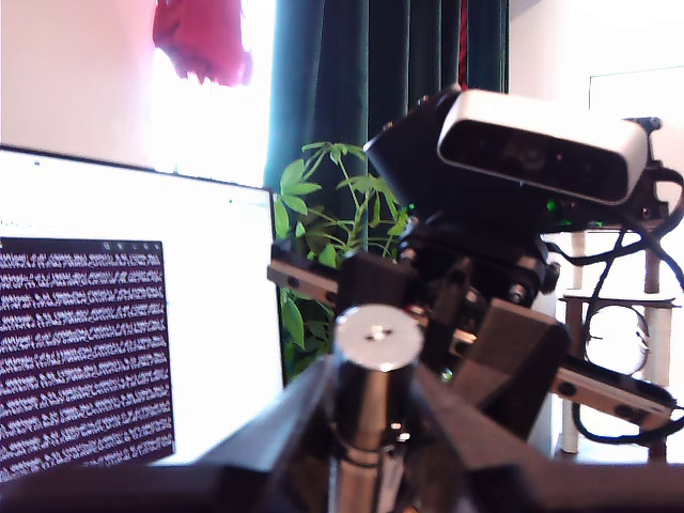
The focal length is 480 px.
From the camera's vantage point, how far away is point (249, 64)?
134.9 centimetres

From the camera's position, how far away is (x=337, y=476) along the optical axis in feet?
0.37

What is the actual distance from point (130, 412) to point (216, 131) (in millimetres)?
999

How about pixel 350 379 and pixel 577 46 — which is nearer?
pixel 350 379

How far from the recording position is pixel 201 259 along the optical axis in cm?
51.2

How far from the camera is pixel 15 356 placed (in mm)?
364

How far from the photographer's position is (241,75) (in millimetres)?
1327

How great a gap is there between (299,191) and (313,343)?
27.1 cm

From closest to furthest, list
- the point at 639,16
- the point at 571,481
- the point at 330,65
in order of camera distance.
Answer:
the point at 571,481 → the point at 330,65 → the point at 639,16

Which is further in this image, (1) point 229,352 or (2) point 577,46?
(2) point 577,46

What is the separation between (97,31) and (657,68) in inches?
114.46

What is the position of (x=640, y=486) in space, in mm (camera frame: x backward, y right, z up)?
(-53, 31, -24)

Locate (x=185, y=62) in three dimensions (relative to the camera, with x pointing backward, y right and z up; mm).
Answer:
(-1220, -424, 513)

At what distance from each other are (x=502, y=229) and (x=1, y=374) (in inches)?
14.40

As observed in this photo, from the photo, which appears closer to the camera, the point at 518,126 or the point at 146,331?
the point at 518,126

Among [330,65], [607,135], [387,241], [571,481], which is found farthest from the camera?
[330,65]

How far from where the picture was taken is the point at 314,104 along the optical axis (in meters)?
1.26

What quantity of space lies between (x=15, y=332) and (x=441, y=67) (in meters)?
1.97

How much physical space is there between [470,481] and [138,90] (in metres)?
1.25

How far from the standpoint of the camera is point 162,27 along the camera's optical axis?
3.854 feet

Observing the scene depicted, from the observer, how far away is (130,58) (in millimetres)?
1112

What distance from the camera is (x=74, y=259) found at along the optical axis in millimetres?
408

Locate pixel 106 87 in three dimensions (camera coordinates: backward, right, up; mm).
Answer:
(-1054, -538, 389)
